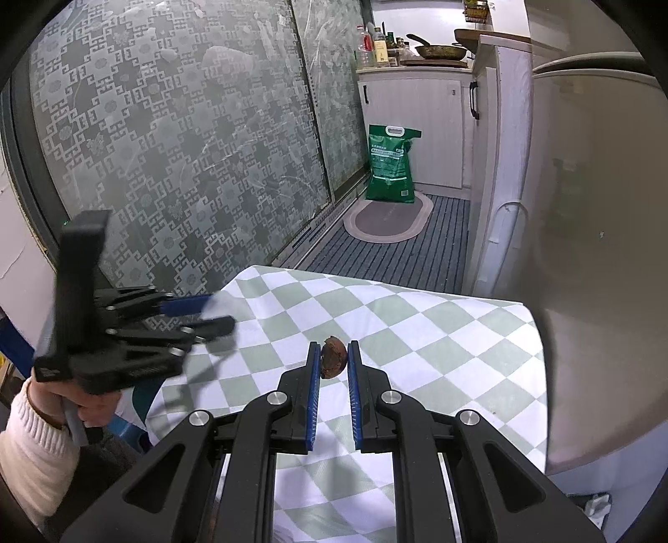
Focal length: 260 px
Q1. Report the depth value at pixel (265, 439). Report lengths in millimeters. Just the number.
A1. 61

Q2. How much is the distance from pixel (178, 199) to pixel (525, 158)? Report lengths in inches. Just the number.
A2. 28.1

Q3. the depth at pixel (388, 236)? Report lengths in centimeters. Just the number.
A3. 107.7

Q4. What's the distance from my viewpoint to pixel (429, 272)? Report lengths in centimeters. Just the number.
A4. 88.3

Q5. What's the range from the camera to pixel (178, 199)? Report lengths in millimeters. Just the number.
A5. 491

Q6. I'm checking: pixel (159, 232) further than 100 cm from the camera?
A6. No.

